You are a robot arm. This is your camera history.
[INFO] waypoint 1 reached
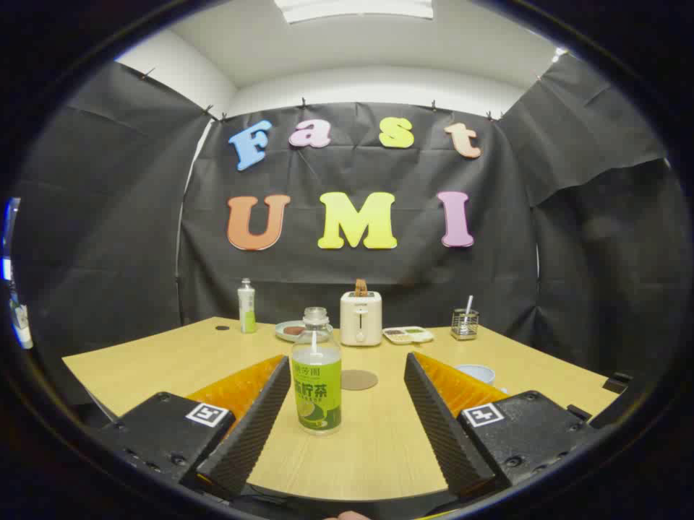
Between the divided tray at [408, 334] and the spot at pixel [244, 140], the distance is 1288 mm.
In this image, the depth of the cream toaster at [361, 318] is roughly 609 mm.
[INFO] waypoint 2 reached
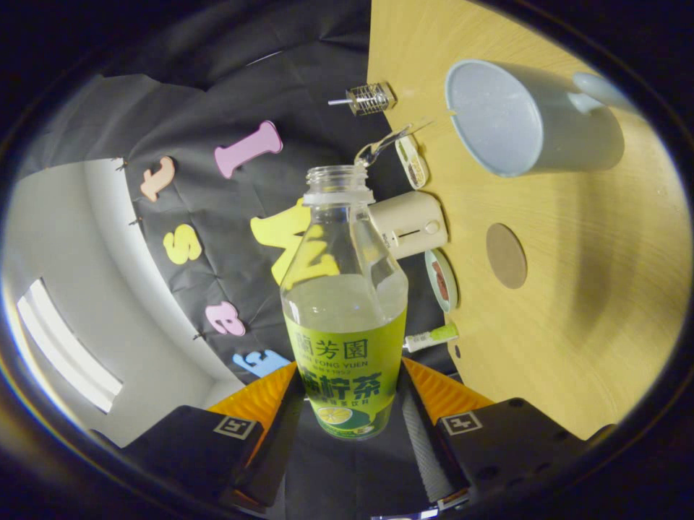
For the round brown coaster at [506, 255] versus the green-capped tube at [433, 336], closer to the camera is the round brown coaster.
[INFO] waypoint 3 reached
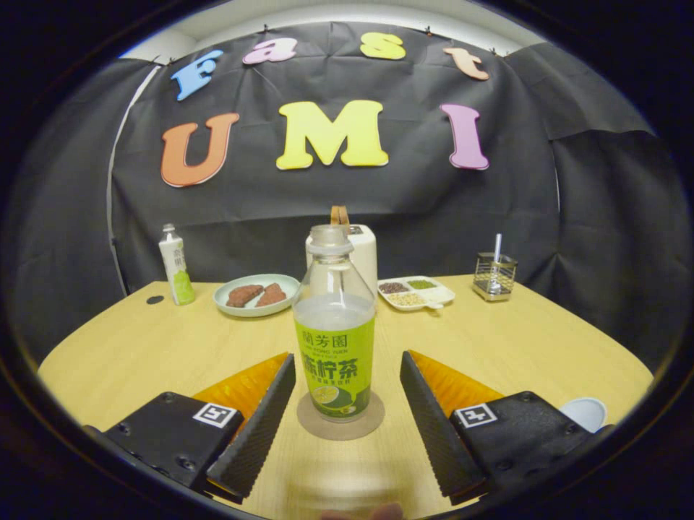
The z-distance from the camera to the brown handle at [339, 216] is 425 mm.
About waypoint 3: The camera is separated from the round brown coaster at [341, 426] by 165 mm.
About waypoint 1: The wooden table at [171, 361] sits 349 mm from the camera.
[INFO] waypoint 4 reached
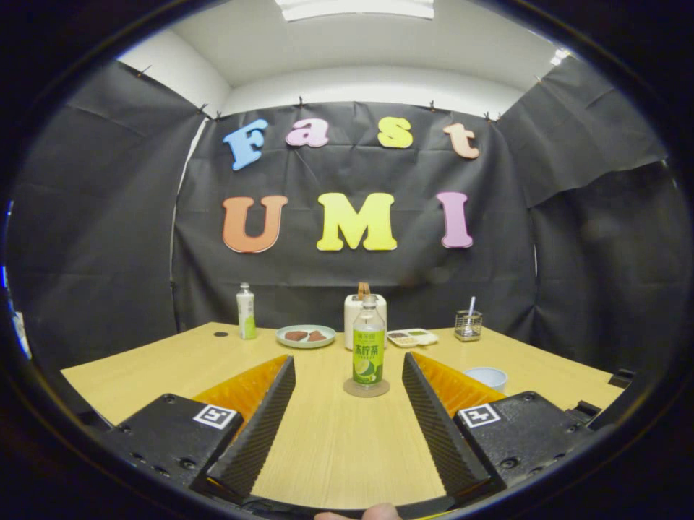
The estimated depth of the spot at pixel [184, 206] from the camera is 882 mm.
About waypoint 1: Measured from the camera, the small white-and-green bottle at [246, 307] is 700 mm away.
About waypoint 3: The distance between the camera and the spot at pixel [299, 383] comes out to 231 mm.
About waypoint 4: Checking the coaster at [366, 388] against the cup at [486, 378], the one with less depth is the cup.
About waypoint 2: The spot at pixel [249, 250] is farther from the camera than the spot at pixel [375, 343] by 765 mm.
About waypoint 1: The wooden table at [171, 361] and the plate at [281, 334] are 360 mm apart.
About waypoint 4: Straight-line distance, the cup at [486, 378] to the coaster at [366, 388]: 220 mm.
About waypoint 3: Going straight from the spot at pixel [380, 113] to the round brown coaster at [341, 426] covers 807 mm.
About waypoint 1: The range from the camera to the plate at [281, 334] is 656 mm.
